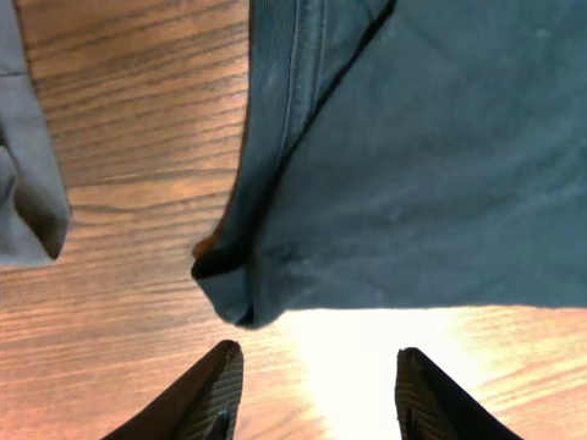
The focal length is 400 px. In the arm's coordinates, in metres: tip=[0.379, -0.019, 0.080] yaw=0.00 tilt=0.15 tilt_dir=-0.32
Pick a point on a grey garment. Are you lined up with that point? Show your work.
Grey garment: pixel (476, 175)
Going straight down, the gripper lands at: (291, 201)
Gap right in the picture: about 0.084 m
Gap up in the picture: about 0.008 m
Picture right, in the arm's axes = (cos(yaw), sin(yaw)) = (cos(0.00), sin(0.00)) = (1.000, 0.000)
Picture up, in the arm's axes = (-sin(yaw), cos(yaw)) = (0.000, 1.000)
Move = gap right * picture right + gap up * picture up = 0.084 * (1.000, 0.000) + 0.008 * (0.000, 1.000) = (0.084, 0.008) m
Goal = tip + move = (0.379, -0.019) + (0.084, 0.008) = (0.463, -0.011) m
Length of the move = sqrt(0.084^2 + 0.008^2) = 0.084 m
Lined up (within 0.02 m)? 0.084 >= 0.02, so no
